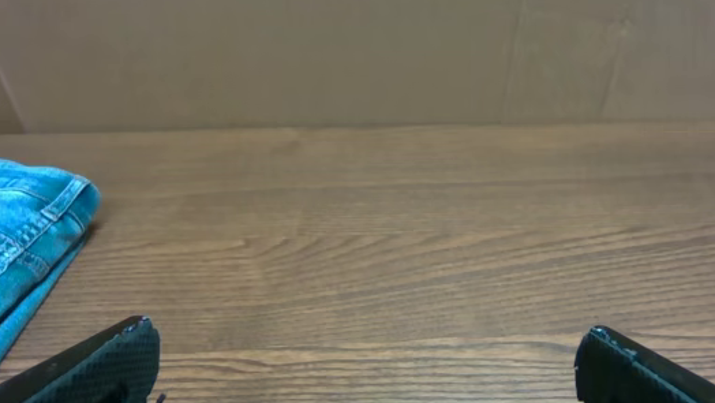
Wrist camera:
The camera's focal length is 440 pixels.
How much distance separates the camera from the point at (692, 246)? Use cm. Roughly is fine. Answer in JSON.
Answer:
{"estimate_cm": 38}
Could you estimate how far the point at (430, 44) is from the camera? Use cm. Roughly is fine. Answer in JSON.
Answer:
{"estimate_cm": 56}
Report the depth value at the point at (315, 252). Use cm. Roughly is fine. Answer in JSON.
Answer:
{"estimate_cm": 39}
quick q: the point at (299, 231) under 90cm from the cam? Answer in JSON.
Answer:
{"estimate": true}
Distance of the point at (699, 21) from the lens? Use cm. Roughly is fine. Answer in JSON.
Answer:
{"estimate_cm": 55}
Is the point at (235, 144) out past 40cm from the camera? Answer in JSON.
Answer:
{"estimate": true}
